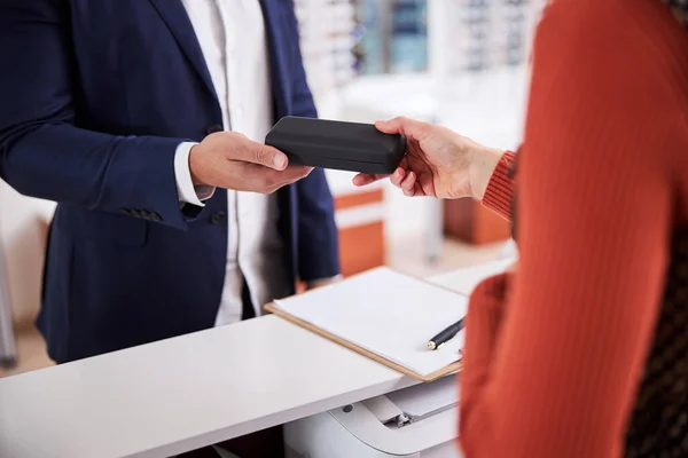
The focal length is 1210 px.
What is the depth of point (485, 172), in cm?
137.3
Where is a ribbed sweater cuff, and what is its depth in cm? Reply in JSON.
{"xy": [501, 187], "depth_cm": 133.1}
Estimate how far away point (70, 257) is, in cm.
161.2
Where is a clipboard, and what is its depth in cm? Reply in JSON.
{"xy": [367, 352], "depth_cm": 141.8}
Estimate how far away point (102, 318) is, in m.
1.621
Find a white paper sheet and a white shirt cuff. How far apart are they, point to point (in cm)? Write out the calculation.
White paper sheet: at (387, 317), depth ~ 151.2 cm
White shirt cuff: at (186, 178), depth ~ 146.3 cm
Offset across the image ~ 29.8 cm
Depth offset = 151.2 - 146.3 = 4.9 cm
Total distance = sqrt(offset across the image**2 + depth offset**2) = sqrt(29.8**2 + 4.9**2) = 30.2 cm
